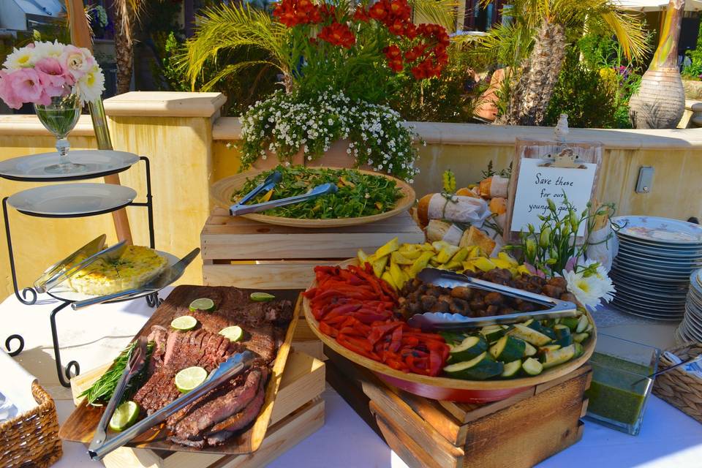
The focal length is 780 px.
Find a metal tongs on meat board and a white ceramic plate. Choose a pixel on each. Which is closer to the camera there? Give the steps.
Metal tongs on meat board: at (168, 409), depth ≈ 114.7 cm
White ceramic plate: at (77, 295), depth ≈ 146.5 cm
Depths: 114.7 < 146.5
Closer: metal tongs on meat board
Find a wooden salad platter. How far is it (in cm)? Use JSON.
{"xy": [449, 384], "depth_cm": 117.5}
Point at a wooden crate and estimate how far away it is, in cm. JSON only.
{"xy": [286, 250], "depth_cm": 164.7}
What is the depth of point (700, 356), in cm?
143.3
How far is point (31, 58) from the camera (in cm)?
147.2
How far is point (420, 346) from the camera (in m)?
1.243
